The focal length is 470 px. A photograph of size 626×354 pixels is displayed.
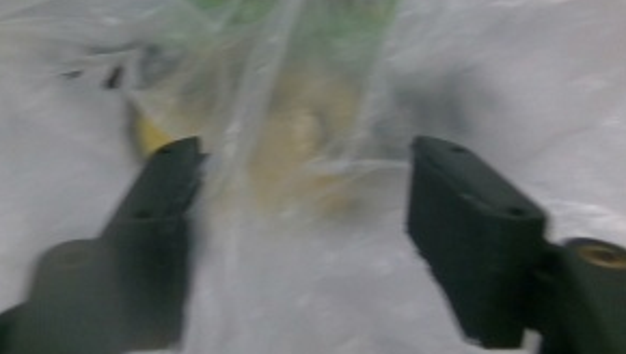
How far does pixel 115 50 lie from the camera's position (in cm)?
19.3

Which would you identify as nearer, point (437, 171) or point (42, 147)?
point (437, 171)

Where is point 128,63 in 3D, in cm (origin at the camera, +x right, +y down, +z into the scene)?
(-7.9, -4.9, 19.2)

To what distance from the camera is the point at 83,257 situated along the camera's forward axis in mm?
68

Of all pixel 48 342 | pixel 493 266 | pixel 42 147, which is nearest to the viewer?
pixel 48 342

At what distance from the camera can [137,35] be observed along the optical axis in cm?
19.4

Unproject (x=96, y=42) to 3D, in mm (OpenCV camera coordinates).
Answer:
(-95, -59, 194)

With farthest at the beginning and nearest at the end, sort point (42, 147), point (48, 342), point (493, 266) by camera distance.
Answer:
point (42, 147) → point (493, 266) → point (48, 342)

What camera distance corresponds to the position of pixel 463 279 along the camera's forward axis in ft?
0.285

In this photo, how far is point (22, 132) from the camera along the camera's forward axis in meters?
0.186

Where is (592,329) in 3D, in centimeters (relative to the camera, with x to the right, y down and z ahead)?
(3.5, 1.9, 6.5)

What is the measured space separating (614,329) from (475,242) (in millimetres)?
23

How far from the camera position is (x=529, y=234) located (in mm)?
77

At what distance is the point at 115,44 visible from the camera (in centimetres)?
19.4

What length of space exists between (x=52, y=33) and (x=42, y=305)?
17.7 centimetres

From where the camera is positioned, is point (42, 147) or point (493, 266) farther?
point (42, 147)

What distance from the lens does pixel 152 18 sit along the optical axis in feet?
0.638

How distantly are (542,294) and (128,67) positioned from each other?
0.174 metres

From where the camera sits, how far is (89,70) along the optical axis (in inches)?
7.60

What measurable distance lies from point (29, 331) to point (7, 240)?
0.145 meters

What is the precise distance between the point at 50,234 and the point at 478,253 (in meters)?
0.158

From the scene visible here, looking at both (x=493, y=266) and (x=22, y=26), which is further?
(x=22, y=26)
